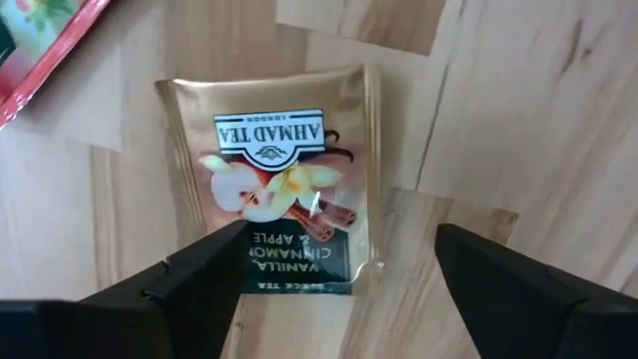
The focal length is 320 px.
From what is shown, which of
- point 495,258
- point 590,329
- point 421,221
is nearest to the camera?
point 590,329

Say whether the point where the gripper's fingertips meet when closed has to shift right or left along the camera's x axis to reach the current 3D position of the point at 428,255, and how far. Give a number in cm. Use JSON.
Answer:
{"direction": "right", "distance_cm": 2.4}

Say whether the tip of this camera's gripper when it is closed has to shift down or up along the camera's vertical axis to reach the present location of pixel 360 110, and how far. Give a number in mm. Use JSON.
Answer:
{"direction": "up", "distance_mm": 39}

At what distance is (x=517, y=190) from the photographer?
9.3cm

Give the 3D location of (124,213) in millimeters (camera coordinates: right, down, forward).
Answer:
(-66, 10, 108)

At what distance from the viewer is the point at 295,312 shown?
0.117 meters

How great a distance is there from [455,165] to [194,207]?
0.081 metres

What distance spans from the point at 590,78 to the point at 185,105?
0.107 metres

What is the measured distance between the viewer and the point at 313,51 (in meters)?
0.084

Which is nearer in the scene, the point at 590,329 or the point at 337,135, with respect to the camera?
the point at 590,329

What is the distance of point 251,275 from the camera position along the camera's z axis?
4.31 inches

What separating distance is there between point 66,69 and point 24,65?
1.0 cm

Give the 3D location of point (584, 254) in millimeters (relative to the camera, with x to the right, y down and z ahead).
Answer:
(82, 22, 99)

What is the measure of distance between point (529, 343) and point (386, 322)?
54mm

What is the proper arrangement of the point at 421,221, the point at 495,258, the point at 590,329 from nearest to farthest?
the point at 590,329
the point at 495,258
the point at 421,221

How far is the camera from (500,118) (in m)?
0.086

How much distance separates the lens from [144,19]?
85 mm

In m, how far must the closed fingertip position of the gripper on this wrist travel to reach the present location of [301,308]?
0.032

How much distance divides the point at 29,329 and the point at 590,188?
123 mm

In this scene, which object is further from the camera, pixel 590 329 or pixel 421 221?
pixel 421 221

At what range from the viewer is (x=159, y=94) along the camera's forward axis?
0.301 ft

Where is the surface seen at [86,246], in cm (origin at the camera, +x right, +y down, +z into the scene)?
(-8.4, 2.3, 11.4)

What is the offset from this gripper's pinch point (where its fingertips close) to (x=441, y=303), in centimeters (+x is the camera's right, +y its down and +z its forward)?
(3.1, 2.2, 0.1)

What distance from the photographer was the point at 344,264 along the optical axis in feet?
0.350

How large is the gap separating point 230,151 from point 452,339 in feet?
0.331

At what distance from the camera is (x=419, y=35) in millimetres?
81
